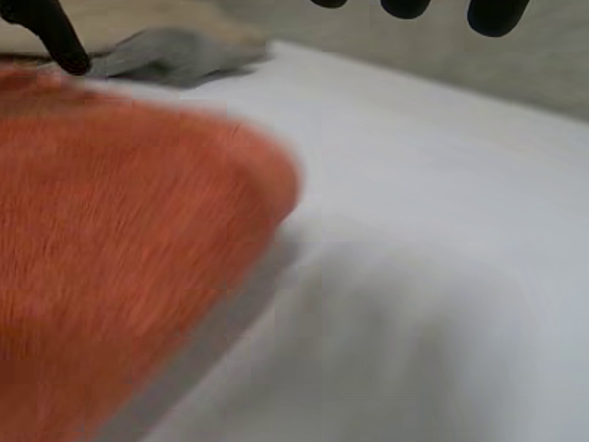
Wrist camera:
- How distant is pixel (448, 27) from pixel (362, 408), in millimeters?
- 532 mm
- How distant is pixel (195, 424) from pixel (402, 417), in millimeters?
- 67 mm
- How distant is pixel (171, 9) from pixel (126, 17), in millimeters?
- 133 mm
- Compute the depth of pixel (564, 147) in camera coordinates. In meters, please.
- 0.502 m
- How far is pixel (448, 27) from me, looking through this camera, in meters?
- 0.635 m
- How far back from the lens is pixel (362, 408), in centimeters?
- 19.4 cm
